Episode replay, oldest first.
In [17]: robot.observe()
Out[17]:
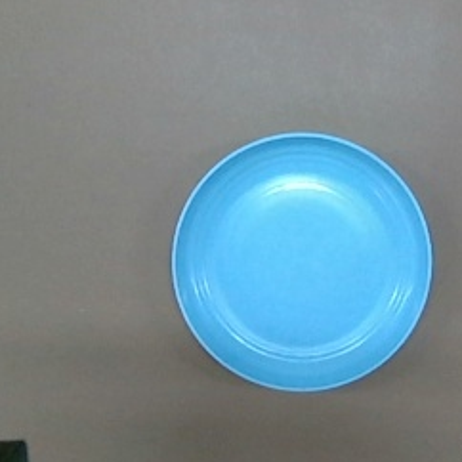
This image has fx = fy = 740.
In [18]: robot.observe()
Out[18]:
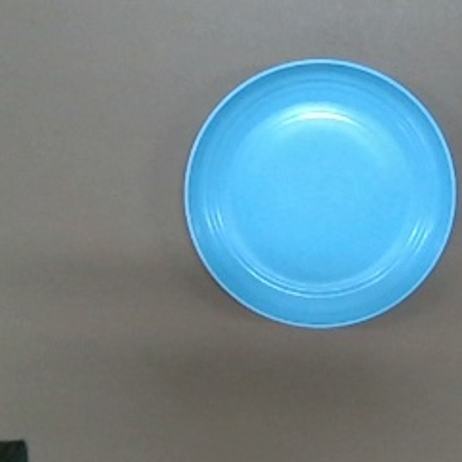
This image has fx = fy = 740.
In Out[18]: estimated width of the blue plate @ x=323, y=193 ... 20 cm.
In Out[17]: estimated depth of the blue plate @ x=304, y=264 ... 58 cm.
